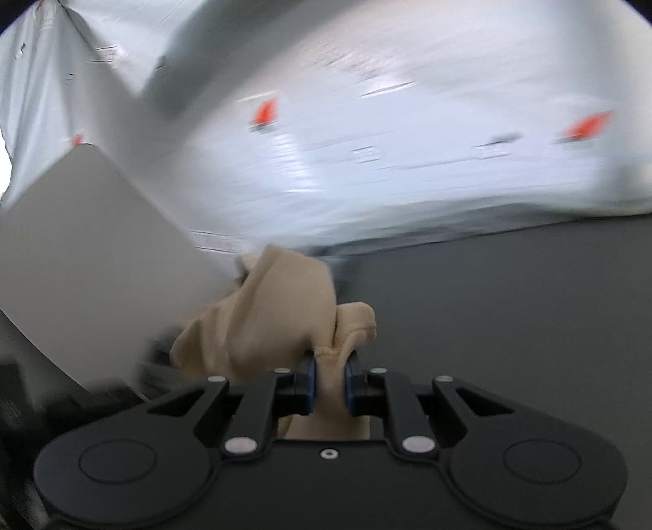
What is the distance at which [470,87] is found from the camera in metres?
0.266

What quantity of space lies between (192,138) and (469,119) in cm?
45.6

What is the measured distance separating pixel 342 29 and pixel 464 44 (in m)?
0.140

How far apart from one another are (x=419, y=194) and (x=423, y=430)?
16.24 inches

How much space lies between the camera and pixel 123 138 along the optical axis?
46.4 centimetres

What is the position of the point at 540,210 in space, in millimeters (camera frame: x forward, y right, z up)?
(355, 294, 102)

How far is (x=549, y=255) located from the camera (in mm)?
326

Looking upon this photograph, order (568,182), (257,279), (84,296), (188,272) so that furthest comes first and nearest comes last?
1. (188,272)
2. (84,296)
3. (568,182)
4. (257,279)

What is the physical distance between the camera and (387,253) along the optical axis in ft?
1.646

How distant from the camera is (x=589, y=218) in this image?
317 mm

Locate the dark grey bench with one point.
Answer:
[509, 306]

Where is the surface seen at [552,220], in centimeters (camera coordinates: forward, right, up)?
(34.9, 31.4, 8.7)

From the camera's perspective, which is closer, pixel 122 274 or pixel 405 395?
pixel 405 395

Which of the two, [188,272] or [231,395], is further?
[188,272]

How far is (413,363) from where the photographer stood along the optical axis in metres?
0.336

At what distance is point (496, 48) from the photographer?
216mm

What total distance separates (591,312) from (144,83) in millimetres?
760

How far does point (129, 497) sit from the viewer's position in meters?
0.033

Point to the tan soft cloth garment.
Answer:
[260,326]
